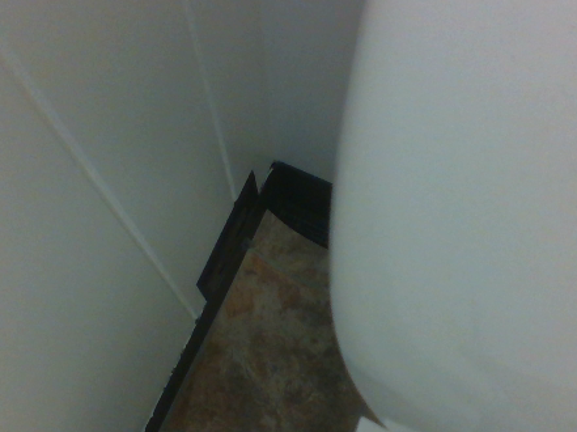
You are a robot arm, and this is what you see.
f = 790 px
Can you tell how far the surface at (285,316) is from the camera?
84.9 cm
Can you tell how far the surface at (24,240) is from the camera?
39.6 cm
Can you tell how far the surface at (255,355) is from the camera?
83.4 cm
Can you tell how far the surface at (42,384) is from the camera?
48.0 cm
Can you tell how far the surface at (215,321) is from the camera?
84.1 cm
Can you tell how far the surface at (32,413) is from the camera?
48.1 cm
